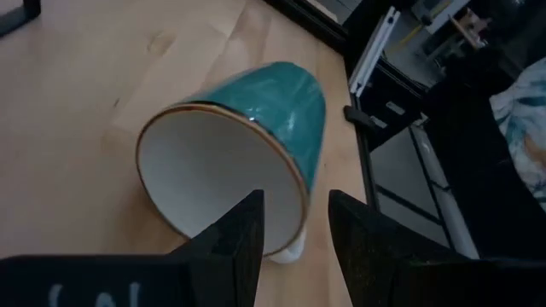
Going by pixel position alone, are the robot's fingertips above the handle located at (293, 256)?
Yes.
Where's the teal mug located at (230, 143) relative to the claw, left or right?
Left.
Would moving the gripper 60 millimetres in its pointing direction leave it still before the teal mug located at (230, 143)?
No.
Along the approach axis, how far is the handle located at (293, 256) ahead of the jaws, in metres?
Around 0.067 metres.
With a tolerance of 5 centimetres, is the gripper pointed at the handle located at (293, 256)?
No.
